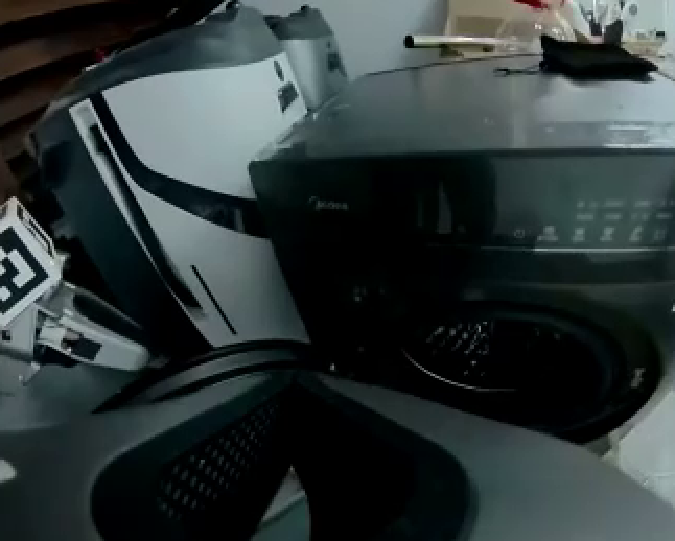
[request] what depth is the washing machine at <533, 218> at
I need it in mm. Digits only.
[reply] 253
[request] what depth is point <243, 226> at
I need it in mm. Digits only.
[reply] 617
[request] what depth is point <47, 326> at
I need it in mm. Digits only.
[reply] 201
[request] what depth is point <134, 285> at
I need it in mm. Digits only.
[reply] 754
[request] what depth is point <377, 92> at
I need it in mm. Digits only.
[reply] 478
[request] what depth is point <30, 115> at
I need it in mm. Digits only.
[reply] 1012
